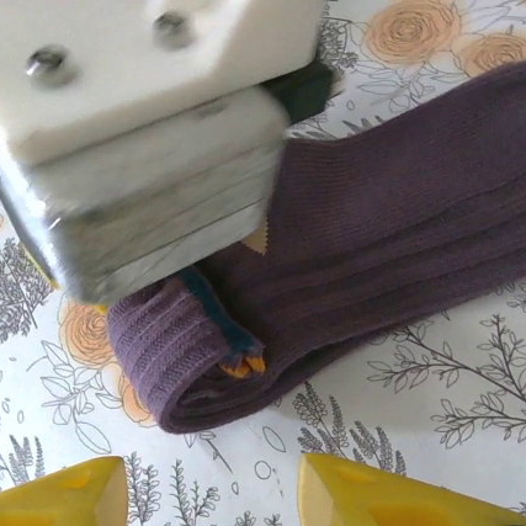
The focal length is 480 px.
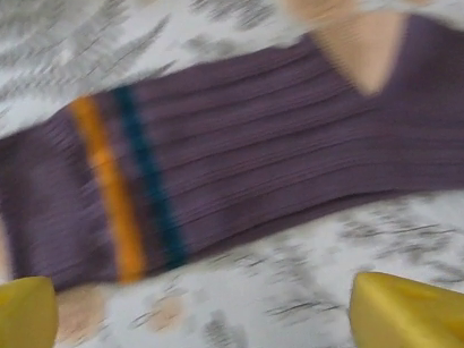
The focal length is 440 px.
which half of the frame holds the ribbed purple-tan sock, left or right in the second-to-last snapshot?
right
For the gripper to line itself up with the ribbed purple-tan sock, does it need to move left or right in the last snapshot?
left
